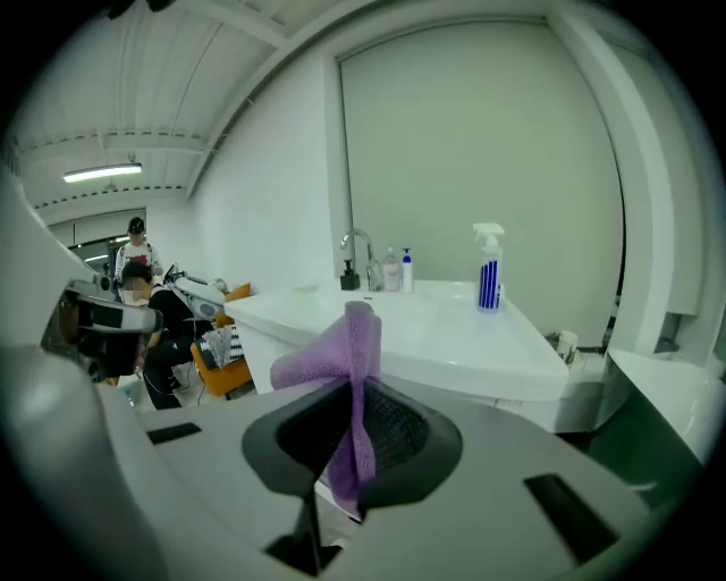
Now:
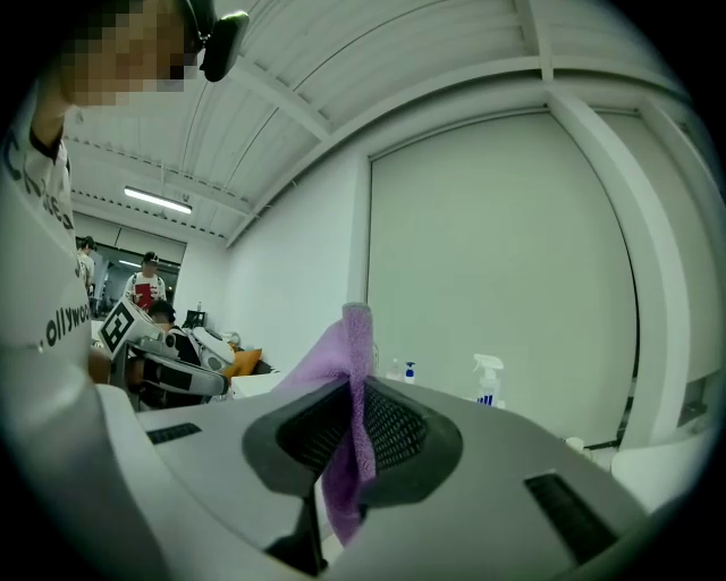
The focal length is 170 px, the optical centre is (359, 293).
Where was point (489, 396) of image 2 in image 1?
[493, 262]
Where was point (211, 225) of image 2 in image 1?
[166, 178]
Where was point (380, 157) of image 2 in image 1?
[350, 56]
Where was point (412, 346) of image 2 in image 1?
[404, 242]
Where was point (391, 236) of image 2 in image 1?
[371, 133]
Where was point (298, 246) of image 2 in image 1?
[267, 163]
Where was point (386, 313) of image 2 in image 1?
[373, 213]
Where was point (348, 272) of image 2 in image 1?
[328, 174]
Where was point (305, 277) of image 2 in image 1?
[280, 192]
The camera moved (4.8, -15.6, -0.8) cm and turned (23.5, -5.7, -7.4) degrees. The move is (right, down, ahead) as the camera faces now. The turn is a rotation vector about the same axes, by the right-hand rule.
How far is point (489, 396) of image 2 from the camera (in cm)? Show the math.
In image 1: (493, 262)
Lens distortion: too large to triangulate
Depth ≈ 34.7 cm
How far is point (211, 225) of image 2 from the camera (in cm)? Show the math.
In image 1: (166, 178)
Lens distortion: too large to triangulate
Depth ≈ 283.3 cm
